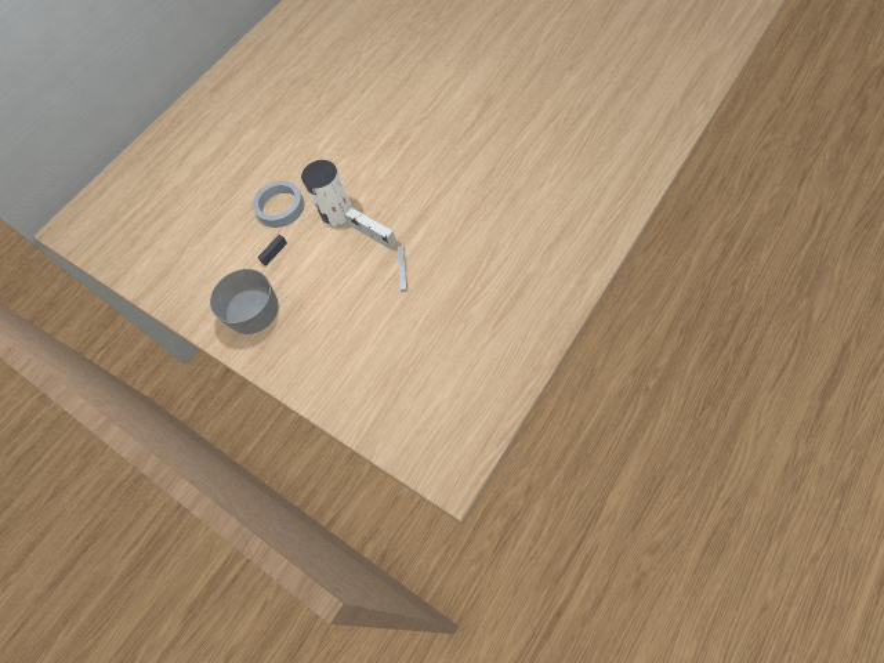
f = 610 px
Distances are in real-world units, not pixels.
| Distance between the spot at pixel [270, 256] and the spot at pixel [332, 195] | 173 mm |
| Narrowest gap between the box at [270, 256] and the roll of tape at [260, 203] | 34 mm |
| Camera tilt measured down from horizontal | 62° |
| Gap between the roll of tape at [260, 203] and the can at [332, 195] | 41 mm |
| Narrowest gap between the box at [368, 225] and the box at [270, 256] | 124 mm |
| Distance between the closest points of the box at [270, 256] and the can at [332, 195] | 80 mm |
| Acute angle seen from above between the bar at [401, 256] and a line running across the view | 85° |
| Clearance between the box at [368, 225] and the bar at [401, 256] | 11 mm |
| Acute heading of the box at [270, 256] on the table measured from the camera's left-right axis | 54° |
